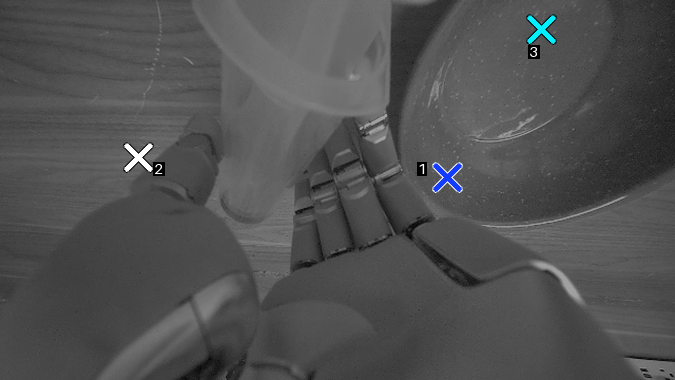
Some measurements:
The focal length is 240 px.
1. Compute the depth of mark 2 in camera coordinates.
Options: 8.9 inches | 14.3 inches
8.9 inches
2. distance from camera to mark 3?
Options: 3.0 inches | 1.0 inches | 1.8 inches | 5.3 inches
5.3 inches
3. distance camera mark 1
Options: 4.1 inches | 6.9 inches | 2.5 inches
6.9 inches
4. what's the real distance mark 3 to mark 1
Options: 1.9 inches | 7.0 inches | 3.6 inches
3.6 inches
